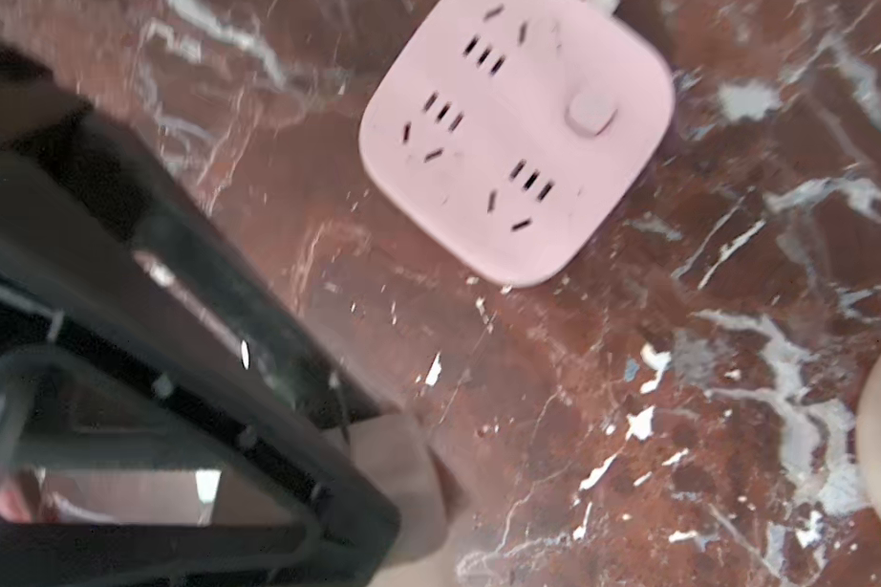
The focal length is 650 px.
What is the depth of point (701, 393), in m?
0.249
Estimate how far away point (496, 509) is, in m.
0.265
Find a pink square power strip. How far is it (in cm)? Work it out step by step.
Location: (520, 108)
Edge pixels: (409, 41), (618, 200)
Size in the image = sqrt((618 - 409)^2 + (200 - 41)^2) = 263 px
Physical size: about 9.8 cm
Distance = focal length * physical size / size in the image = 650 * 9.8 / 263 = 24.2 cm
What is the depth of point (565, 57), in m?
0.239
